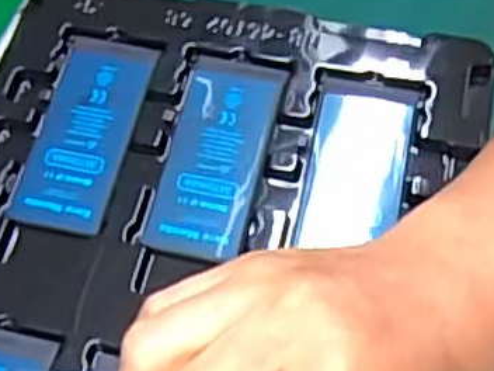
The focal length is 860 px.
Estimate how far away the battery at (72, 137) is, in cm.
39.8
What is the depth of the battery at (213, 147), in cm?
38.4
